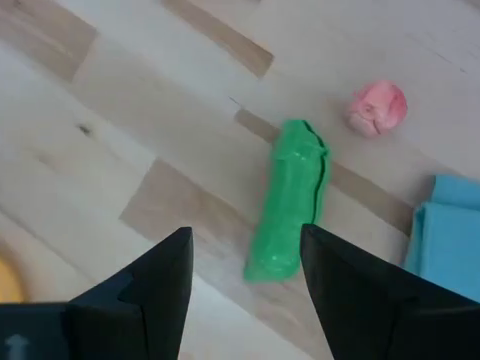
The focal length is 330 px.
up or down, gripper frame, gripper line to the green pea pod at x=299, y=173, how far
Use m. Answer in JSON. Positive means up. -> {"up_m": 0.005}
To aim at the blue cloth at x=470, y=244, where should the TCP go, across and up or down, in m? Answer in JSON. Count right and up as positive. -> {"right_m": 0.117, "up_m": -0.028}
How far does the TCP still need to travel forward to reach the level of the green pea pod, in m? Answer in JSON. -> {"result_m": 0.058}
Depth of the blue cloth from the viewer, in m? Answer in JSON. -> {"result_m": 0.160}
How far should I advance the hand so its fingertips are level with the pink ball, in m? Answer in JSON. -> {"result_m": 0.066}
